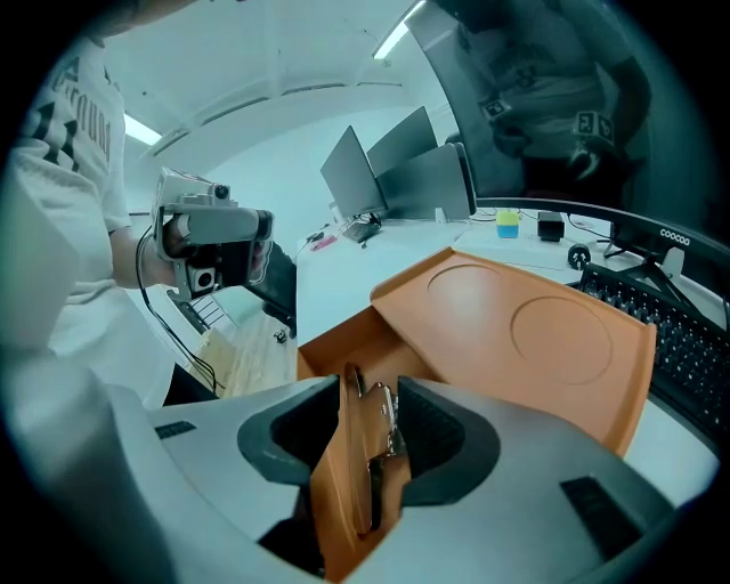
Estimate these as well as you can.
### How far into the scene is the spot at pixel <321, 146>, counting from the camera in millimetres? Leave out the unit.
2388

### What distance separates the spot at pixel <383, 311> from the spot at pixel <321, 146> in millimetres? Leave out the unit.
3463

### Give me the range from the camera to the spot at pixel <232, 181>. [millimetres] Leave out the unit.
2083

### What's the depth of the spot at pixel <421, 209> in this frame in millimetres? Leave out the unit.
670

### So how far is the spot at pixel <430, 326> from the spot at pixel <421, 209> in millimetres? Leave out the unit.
672

